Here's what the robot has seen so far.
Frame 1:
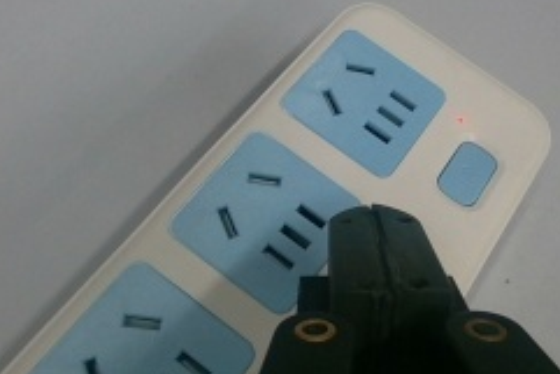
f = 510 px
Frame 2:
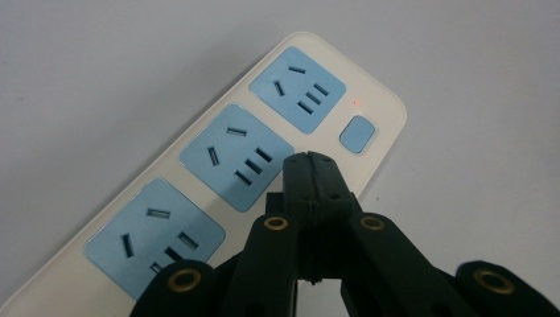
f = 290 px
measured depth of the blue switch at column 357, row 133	5 inches
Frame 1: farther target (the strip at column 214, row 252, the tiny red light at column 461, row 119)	the tiny red light
